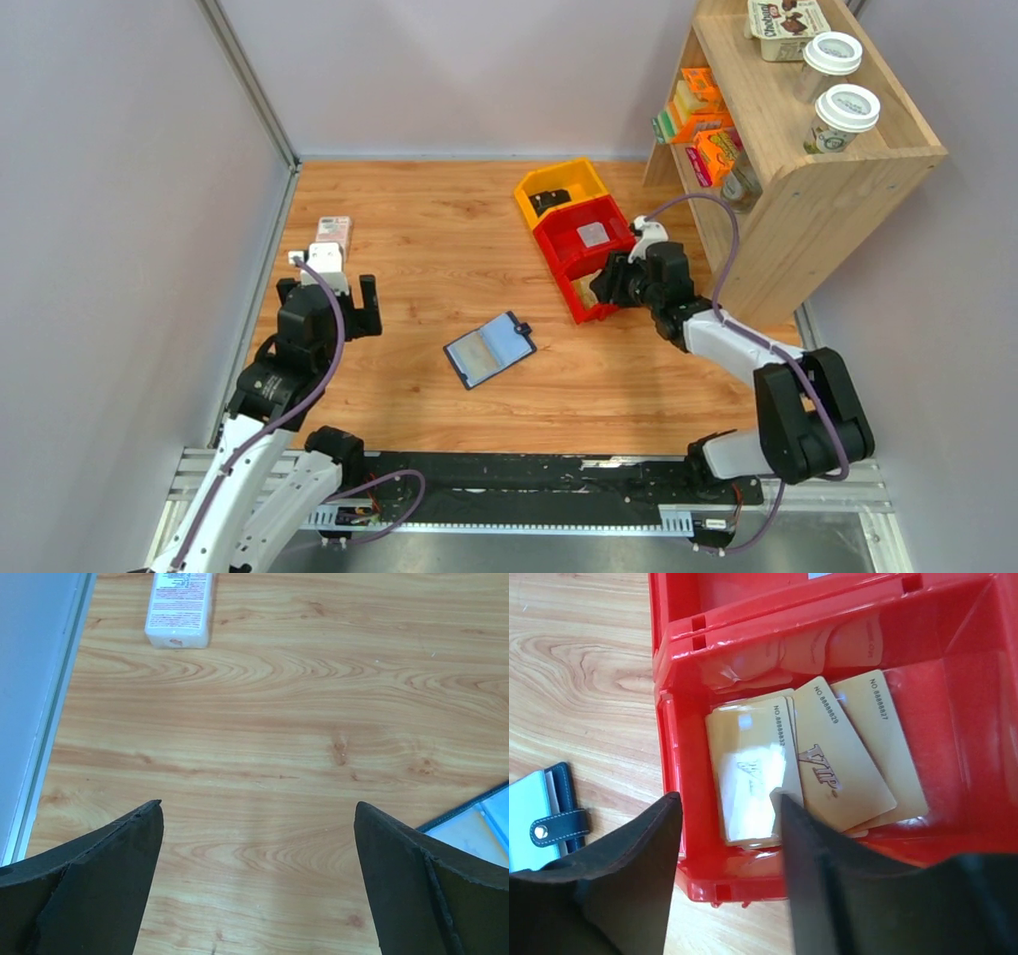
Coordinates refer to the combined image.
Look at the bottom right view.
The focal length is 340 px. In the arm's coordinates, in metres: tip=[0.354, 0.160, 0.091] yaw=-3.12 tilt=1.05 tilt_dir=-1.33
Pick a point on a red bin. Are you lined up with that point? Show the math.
Red bin: at (1017, 692)
Spot straight below the gripper: (759, 803)
Offset right in the image ≈ 0.111 m
Offset up in the image ≈ 0.036 m
Image right, in the arm's axes = (cos(yaw), sin(yaw)) = (cos(-3.12), sin(-3.12)) = (-1.000, -0.022)
Image up, in the arm's axes = (-sin(yaw), cos(yaw)) = (0.022, -1.000)
Move = offset right × image right + offset up × image up = 0.111 × (-1.000, -0.022) + 0.036 × (0.022, -1.000) = (-0.110, -0.038) m
New position = tip + move = (0.354, 0.160) + (-0.110, -0.038) = (0.244, 0.122) m
Length of the move = √((-0.110)² + (-0.038)²) = 0.116 m
Lined up (within 0.02 m)? 0.116 ≥ 0.02, so no
